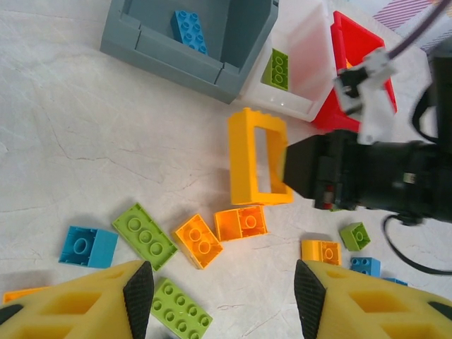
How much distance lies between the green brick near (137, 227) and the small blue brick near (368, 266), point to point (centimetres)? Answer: Approximately 31.8 cm
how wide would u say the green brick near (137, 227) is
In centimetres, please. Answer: Approximately 3.1 cm
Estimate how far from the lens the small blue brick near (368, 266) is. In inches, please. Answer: Approximately 15.1 in
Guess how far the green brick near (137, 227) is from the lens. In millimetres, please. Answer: Approximately 268 mm
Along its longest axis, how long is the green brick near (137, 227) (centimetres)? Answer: Approximately 6.2 cm
